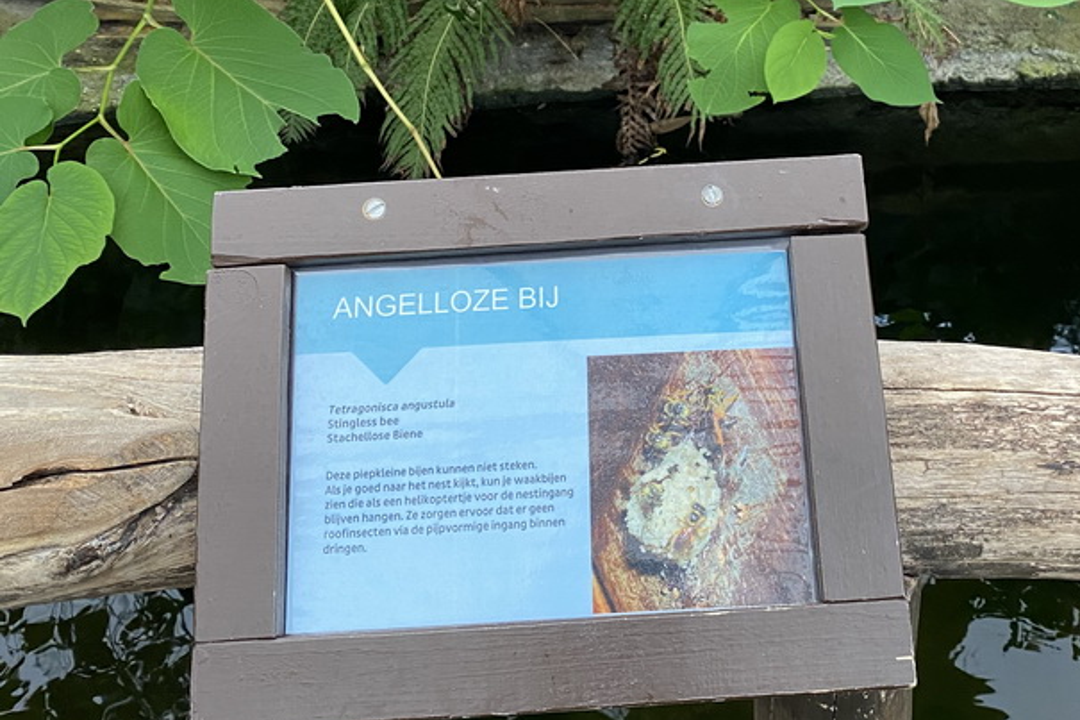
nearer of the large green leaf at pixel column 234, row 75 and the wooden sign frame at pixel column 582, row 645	the wooden sign frame
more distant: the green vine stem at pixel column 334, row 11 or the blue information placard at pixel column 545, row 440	the green vine stem
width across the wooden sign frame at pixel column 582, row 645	385 millimeters
